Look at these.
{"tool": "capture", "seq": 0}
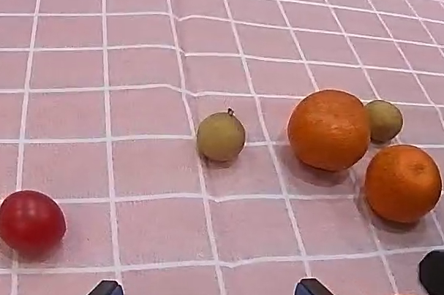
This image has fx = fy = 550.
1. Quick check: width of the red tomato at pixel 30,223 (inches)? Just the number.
1.3
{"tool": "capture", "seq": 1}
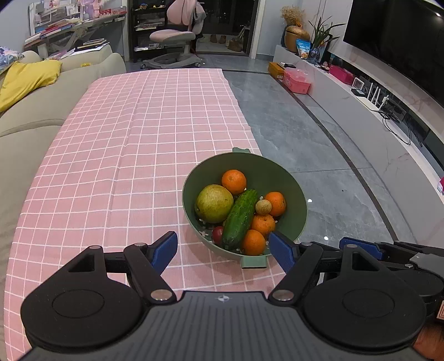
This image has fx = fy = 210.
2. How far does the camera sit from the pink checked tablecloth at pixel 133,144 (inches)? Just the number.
18.9
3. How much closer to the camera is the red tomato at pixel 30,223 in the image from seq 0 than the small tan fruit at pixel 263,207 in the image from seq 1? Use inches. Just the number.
4.2
